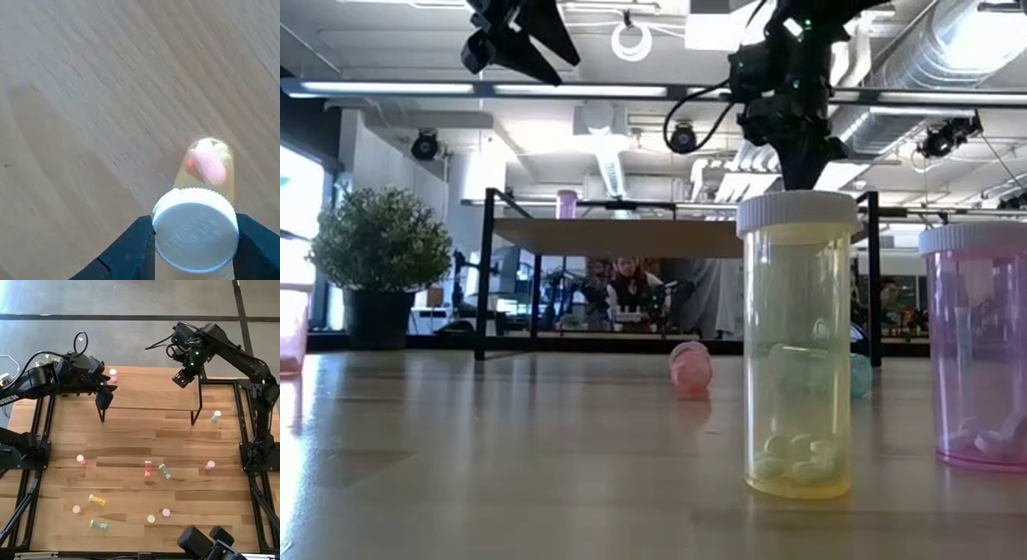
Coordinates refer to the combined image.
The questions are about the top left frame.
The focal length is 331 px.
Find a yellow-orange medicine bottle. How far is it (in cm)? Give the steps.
Pixel: (204, 196)
Endpoints: (153, 209), (232, 203)
Span in the image = sqrt((232 - 153)**2 + (209 - 203)**2) = 79 px
True span ~ 2.3 cm
Depth = focal length * true span / span in the image = 331 * 2.3 / 79 = 9.6 cm
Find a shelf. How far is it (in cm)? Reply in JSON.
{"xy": [87, 101], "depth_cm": 15.0}
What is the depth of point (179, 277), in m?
0.17
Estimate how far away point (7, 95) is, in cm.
15.0
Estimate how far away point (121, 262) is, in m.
0.07
